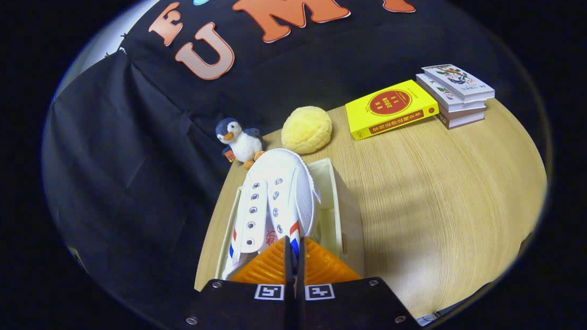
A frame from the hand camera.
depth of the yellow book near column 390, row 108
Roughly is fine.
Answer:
About 42 cm
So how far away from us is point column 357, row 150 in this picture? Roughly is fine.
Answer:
About 46 cm
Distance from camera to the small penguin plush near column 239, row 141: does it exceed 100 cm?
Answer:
No
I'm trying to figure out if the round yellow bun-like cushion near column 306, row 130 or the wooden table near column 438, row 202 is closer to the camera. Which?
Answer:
The wooden table
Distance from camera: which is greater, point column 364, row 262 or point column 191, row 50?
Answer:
Point column 191, row 50
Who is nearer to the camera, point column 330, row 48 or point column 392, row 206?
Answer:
Point column 392, row 206
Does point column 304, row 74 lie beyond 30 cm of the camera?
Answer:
Yes
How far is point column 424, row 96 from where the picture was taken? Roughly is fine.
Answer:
About 35 cm
